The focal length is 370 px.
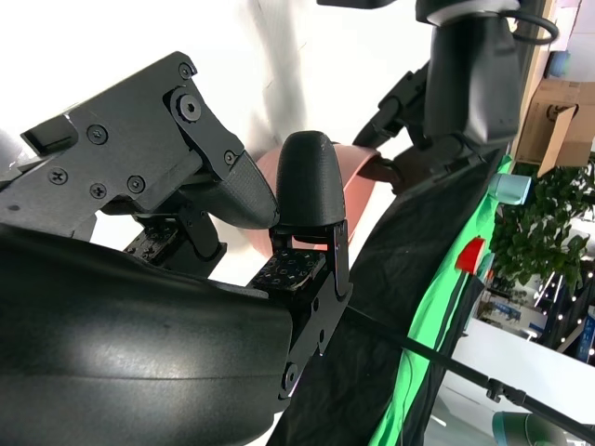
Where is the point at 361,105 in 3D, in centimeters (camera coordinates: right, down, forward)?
(8.1, -15.9, 48.4)

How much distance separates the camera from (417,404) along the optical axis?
1.118 metres

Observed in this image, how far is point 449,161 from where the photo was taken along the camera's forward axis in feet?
0.851

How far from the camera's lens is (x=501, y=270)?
265.5 cm

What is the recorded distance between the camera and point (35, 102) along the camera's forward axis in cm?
18.3

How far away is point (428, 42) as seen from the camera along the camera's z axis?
61.4 centimetres

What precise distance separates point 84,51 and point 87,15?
0.71 inches

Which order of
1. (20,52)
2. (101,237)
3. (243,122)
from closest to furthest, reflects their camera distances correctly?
(20,52) < (101,237) < (243,122)

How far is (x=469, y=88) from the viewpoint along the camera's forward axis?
23.7 centimetres

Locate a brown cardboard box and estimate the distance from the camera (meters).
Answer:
(555, 120), 1.402 meters

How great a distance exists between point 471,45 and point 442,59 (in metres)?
0.020

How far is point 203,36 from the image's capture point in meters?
0.253

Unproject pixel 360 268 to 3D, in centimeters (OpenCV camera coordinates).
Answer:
(15.0, 10.7, 91.6)

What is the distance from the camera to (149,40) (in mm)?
221

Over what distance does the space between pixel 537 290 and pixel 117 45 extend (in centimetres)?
482.8

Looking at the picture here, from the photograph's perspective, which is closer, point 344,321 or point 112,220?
point 112,220

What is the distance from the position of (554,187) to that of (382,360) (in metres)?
2.254

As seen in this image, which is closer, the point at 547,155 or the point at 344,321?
the point at 344,321
